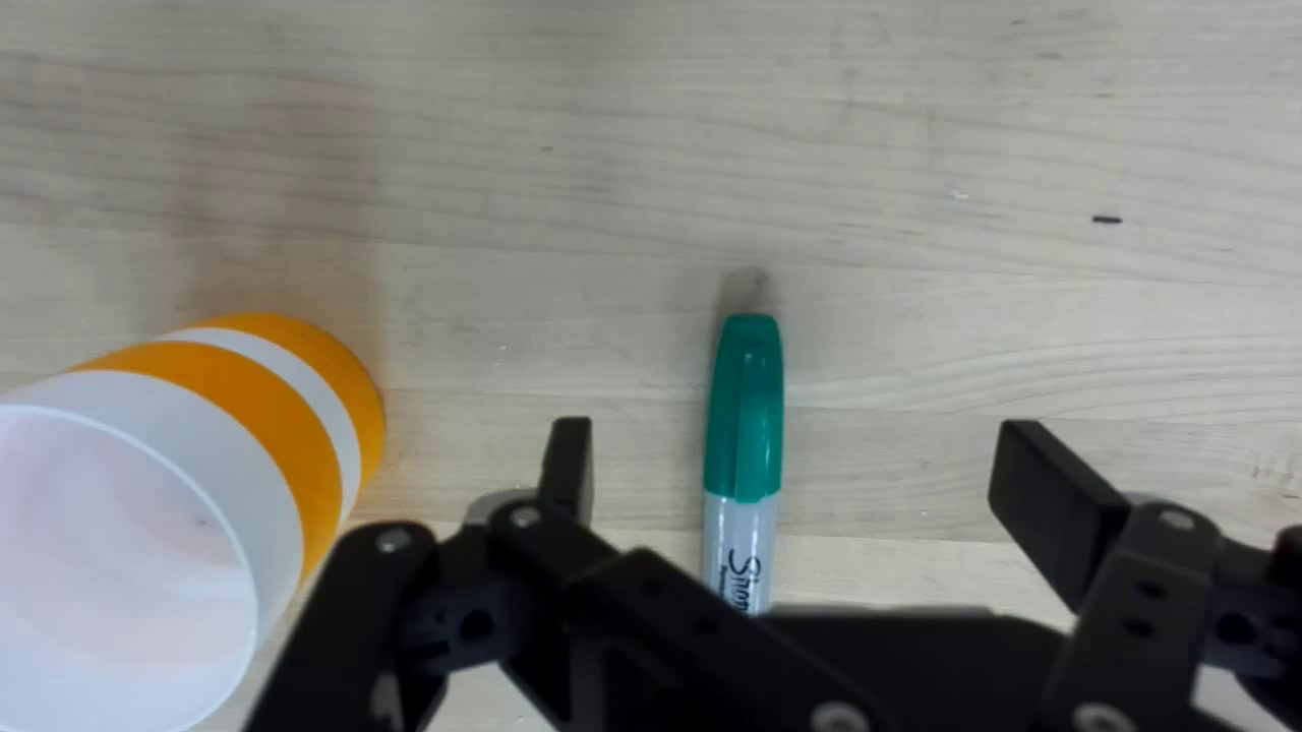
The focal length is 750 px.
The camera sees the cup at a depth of 5.4 inches.
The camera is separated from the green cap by 8.1 inches.
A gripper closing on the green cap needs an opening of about 0.8 inches.
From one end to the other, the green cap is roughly 2.1 inches.
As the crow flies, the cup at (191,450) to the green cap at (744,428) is 5.1 inches.
